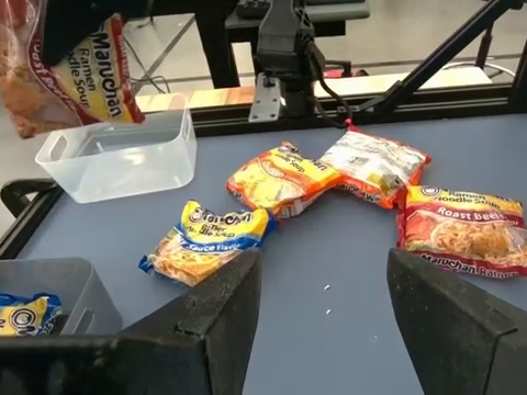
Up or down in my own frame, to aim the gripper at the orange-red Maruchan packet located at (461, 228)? In the gripper's own frame, pointing straight at the orange-red Maruchan packet located at (461, 228) requires the gripper to move down.
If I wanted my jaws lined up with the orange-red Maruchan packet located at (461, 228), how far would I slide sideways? Probably 15.8cm to the right.
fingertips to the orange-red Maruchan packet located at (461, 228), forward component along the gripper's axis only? I'd say 22.9cm.
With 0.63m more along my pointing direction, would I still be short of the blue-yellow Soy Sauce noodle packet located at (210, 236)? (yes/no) No.
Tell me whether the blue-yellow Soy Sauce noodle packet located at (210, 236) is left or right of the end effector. Left, I think.
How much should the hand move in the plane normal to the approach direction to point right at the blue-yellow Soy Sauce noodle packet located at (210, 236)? Move the gripper 10.2cm to the left and 11.4cm down.
